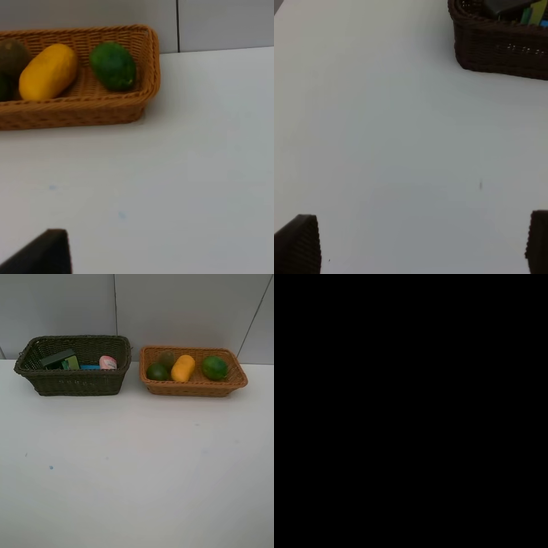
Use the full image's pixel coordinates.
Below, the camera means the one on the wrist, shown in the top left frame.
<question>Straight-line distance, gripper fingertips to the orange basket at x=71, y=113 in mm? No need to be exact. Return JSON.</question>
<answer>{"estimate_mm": 434}</answer>
